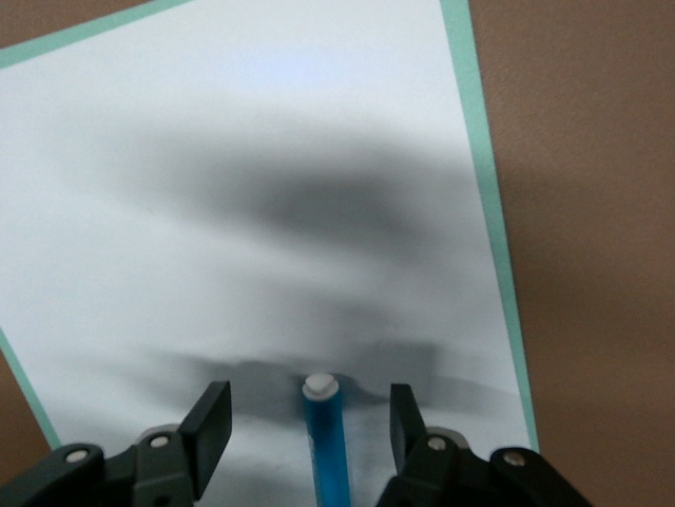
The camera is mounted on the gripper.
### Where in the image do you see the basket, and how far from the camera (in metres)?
Not in frame

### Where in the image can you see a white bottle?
Not in view

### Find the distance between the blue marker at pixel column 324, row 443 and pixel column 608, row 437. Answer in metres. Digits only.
0.124

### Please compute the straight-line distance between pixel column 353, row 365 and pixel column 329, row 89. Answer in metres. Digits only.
0.110

